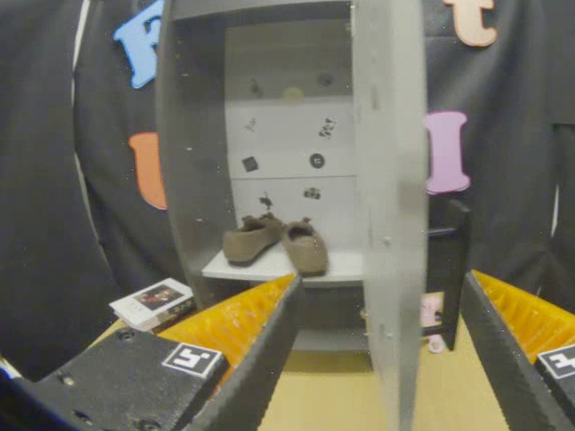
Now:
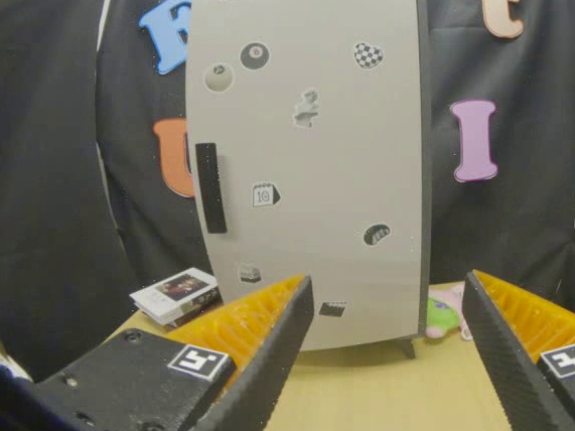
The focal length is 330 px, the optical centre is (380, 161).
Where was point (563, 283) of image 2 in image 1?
[542, 291]
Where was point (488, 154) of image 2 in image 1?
[460, 166]
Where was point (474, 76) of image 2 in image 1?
[446, 85]
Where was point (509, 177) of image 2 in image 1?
[482, 189]
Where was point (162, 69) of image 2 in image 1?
[136, 83]
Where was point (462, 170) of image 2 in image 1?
[433, 183]
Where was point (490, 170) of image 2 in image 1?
[462, 182]
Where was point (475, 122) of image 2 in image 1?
[446, 133]
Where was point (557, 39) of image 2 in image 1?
[531, 47]
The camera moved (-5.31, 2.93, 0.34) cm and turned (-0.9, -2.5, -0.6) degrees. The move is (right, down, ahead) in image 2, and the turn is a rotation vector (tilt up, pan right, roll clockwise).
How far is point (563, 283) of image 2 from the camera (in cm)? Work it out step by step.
Same point in image 1: (542, 291)
Lens distortion: too large to triangulate
Estimated depth ≈ 124.6 cm
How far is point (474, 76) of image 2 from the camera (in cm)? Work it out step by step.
Same point in image 1: (446, 85)
Lens distortion: too large to triangulate
Estimated depth ≈ 113.5 cm
